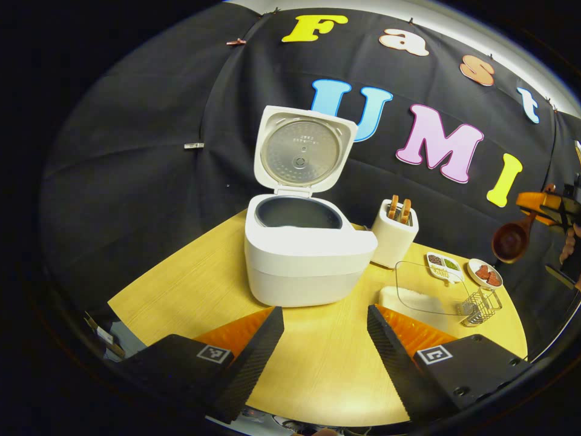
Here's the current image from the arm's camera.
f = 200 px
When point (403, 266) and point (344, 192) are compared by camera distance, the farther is point (344, 192).
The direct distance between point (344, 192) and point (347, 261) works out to 53.8 cm.
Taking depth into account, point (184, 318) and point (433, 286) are 65.8 cm apart.
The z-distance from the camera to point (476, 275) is 41.6 cm.
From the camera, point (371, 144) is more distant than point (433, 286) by 22.5 cm.
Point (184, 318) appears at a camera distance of 29.2 cm.
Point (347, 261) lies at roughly 28.0 cm from the camera.
